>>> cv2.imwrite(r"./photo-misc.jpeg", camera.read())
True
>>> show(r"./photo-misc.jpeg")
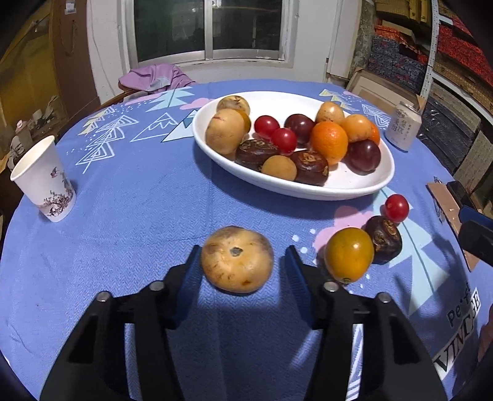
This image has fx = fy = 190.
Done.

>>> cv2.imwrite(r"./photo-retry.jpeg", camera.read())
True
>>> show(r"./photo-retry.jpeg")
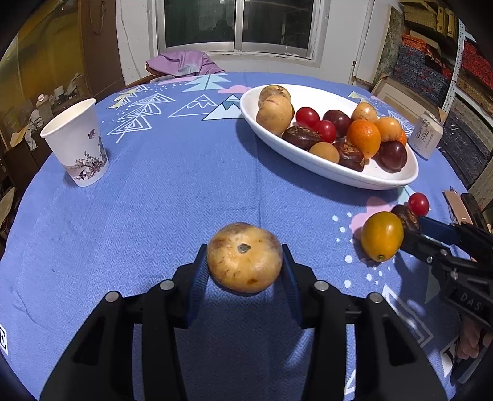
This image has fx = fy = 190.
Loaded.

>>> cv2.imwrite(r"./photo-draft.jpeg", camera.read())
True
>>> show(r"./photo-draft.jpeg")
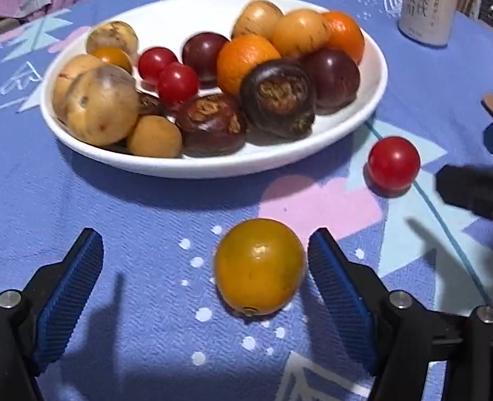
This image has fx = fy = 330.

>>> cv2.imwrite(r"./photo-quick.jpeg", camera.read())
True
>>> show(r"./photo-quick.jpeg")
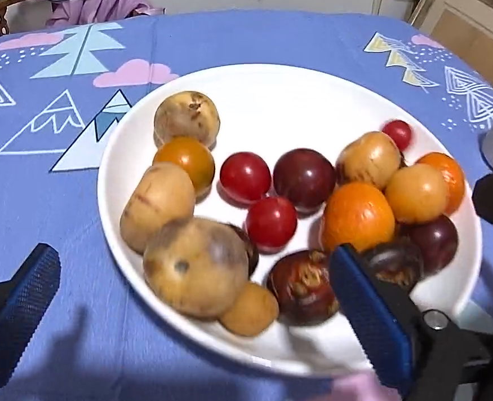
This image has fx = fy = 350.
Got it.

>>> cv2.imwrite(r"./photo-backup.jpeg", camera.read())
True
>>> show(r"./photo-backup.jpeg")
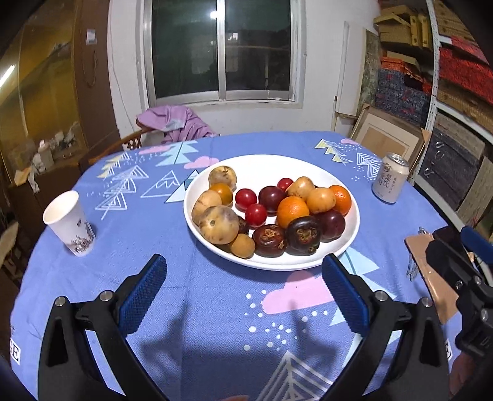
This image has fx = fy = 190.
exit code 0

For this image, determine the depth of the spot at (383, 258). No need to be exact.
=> Approx. 21 cm.
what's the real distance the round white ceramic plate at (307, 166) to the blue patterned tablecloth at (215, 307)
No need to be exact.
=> Approx. 29 cm.
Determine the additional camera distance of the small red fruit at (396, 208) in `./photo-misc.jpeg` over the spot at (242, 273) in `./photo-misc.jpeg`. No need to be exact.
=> Approx. 4 cm.
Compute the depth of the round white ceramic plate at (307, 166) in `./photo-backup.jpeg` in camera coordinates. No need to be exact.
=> Approx. 34 cm.
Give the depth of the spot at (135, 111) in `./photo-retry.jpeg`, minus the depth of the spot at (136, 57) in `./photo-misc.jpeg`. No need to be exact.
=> -58 cm.
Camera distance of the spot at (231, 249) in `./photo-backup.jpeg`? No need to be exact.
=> Approx. 20 cm.
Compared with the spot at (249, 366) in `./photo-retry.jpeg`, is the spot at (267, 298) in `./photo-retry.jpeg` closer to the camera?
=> No.
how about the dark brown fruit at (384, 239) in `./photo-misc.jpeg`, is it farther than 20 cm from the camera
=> No.
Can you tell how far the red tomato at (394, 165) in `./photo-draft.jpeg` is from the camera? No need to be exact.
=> Approx. 16 cm.
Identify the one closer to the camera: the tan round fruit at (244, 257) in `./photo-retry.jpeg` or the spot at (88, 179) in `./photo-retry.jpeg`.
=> The tan round fruit at (244, 257) in `./photo-retry.jpeg`.
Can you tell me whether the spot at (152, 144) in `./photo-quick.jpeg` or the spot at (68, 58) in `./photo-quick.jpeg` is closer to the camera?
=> The spot at (152, 144) in `./photo-quick.jpeg`.
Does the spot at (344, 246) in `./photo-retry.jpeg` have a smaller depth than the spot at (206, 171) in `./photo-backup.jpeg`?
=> Yes.
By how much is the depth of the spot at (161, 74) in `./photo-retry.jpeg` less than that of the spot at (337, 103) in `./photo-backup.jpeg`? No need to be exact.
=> 44 cm.
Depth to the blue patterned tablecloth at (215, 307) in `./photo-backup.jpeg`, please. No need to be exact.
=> Approx. 17 cm.
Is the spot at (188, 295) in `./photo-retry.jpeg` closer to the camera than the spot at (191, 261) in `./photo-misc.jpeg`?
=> Yes.
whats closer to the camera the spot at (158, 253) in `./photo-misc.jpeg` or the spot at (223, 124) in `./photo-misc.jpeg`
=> The spot at (158, 253) in `./photo-misc.jpeg`.
